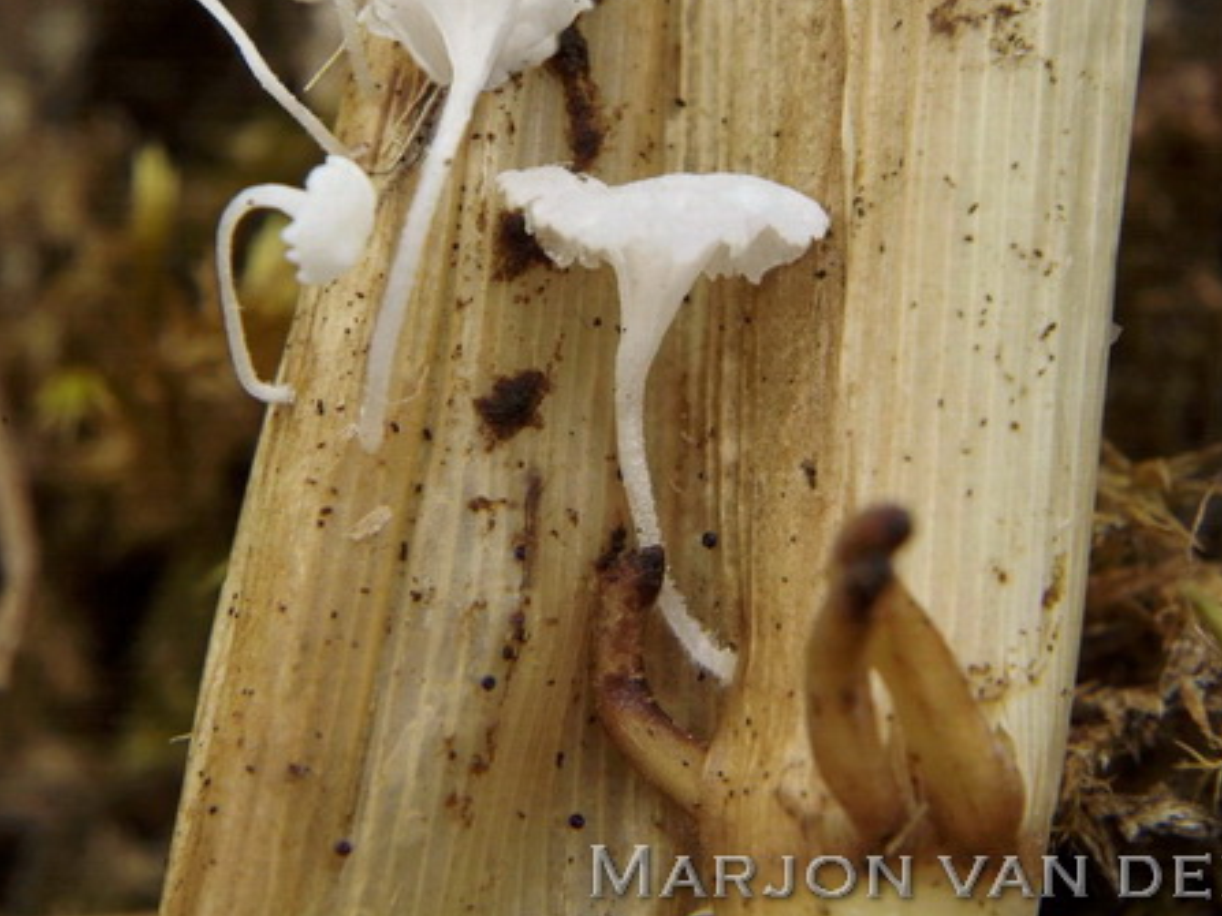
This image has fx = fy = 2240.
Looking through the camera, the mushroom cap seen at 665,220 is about 5.1 cm away.
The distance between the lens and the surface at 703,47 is 5.8 cm.
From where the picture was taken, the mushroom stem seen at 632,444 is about 5.4 cm away.
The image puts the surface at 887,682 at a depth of 4.8 cm.
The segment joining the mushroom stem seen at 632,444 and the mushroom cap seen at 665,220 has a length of 0.6 cm.
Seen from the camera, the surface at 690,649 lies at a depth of 5.5 cm.
